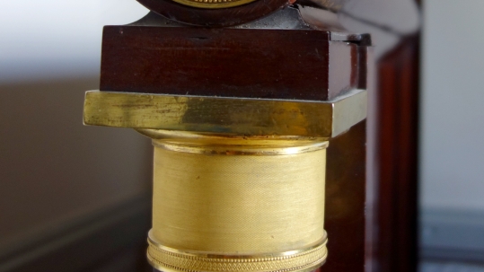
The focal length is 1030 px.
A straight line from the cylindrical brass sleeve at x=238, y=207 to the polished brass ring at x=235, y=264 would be 0.022 m long.
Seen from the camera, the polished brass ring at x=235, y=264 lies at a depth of 0.414 m.
